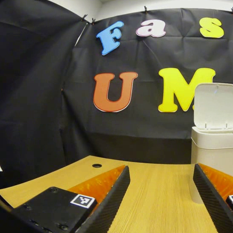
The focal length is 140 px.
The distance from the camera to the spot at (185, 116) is 659 mm.
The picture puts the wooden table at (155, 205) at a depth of 326 mm.
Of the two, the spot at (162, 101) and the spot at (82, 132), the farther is the spot at (82, 132).
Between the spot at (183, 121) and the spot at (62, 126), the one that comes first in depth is the spot at (183, 121).
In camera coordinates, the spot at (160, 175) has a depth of 531 mm.
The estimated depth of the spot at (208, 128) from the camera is 414 mm.
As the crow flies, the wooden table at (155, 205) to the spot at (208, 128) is 362 mm.
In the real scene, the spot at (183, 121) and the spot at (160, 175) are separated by 348 mm, point to point.
